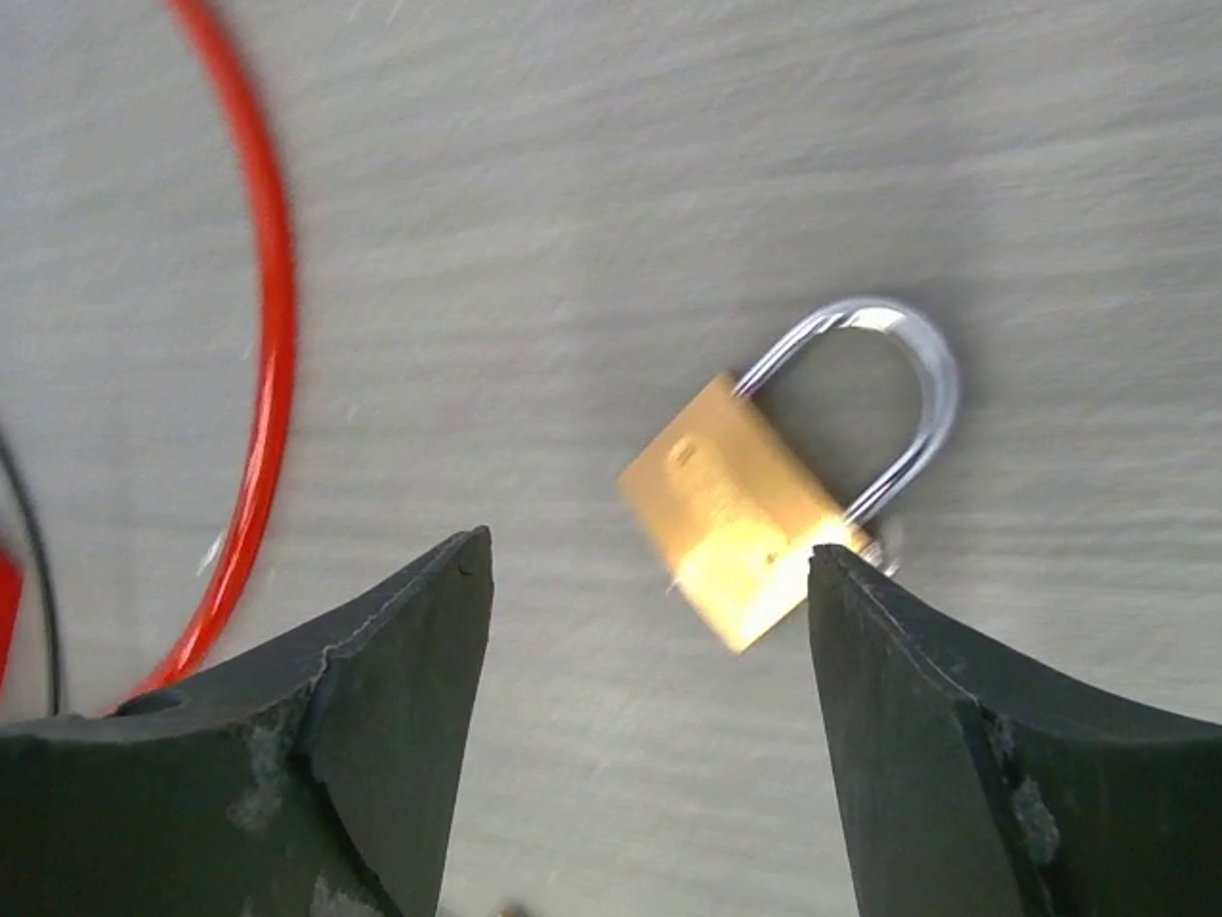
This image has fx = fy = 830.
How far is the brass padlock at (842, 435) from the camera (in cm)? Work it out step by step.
Real size ≈ 10.1 cm
Opposite edges: (664, 559), (953, 359)
Size in the image = √((953 - 664)² + (559 - 359)²) = 351 px
Depth = focal length · real size / size in the image = 830 · 10.1 / 351 = 23.9 cm
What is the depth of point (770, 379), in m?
0.252
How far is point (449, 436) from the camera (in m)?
0.309
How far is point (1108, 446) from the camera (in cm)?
21.1
